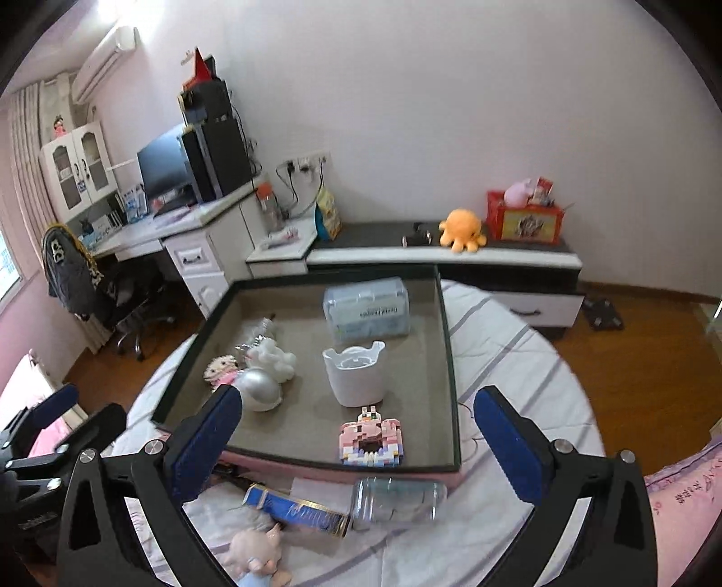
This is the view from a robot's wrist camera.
Input: The spot at pixel [410, 303] is how far from the camera? Report lengths in cm. A rough figure will do.
Output: 35
Input: What distance separates the spot at pixel [366, 256] from the camera? Report lengths in cm. A rough figure will do.
Output: 109
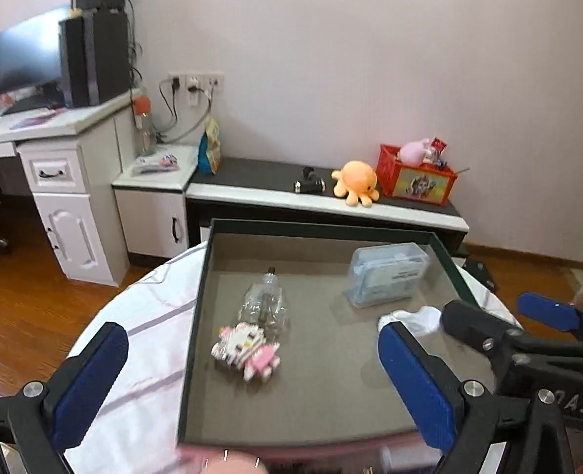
Input: The spot at pixel [34, 114] is how far from the camera? Report lengths in cm. A rough figure will do.
Output: 82
Input: What distance separates the spot at pixel [345, 88] from the camera? Report lengths in cm. A rough figure will do.
Output: 118
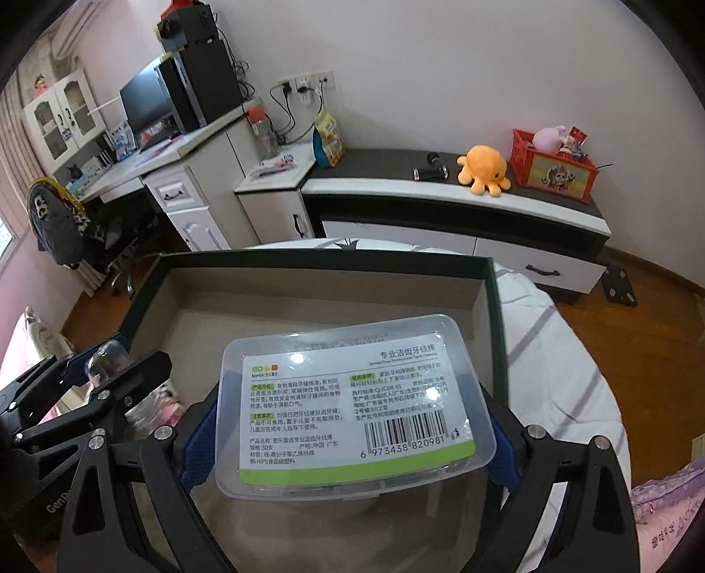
Input: The spot at pixel [401, 312] is how far from the camera? Report lengths in cm. A rough figure will do.
Output: 20
Input: What distance separates the spot at pixel [202, 402] from the camera? Report lengths in cm. A rough figure will do.
Output: 8
